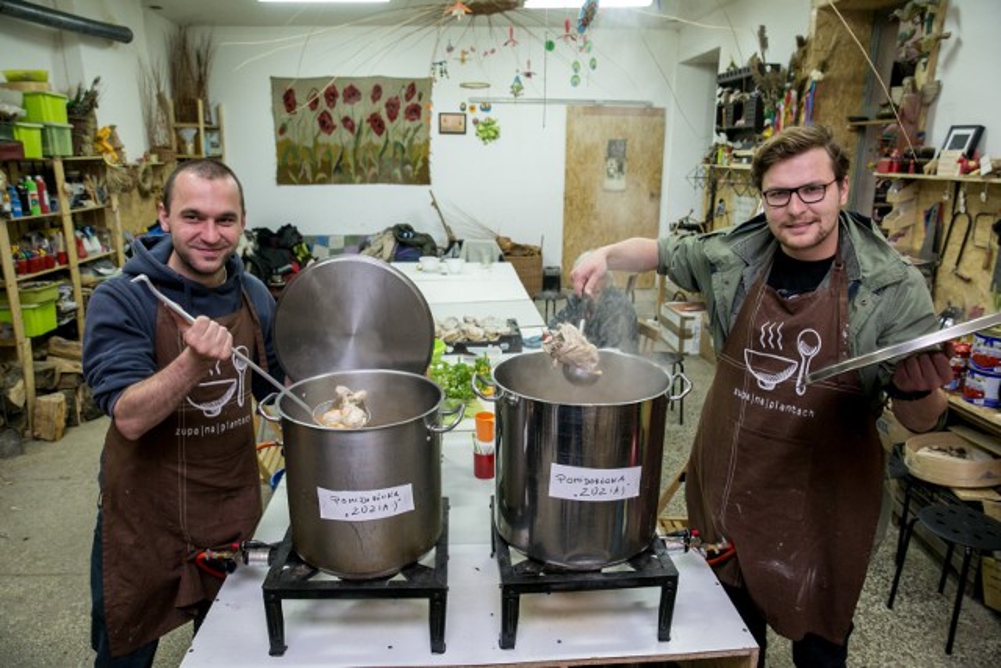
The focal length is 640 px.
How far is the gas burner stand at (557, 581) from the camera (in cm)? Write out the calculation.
Endpoints: (499, 586), (678, 586)
True span ≈ 33.8 cm
Span in pixels = 678 - 499 = 179 px
Distance = focal length · true span / span in pixels = 640 · 33.8 / 179 = 120.8 cm
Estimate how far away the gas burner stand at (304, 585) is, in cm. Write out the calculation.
Endpoints: (262, 587), (448, 587)
True span ≈ 34.7 cm
Span in pixels = 448 - 262 = 186 px
Distance = focal length · true span / span in pixels = 640 · 34.7 / 186 = 119.4 cm
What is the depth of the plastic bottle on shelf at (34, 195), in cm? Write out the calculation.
Endpoints: (29, 175), (36, 216)
True span ≈ 27.4 cm
Span in pixels = √((36 - 29)² + (216 - 175)²) = 42 px
Distance = focal length · true span / span in pixels = 640 · 27.4 / 42 = 417.5 cm
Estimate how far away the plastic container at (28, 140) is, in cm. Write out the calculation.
Endpoints: (28, 123), (28, 158)
True span ≈ 23.0 cm
Span in pixels = 158 - 123 = 35 px
Distance = focal length · true span / span in pixels = 640 · 23.0 / 35 = 420.6 cm
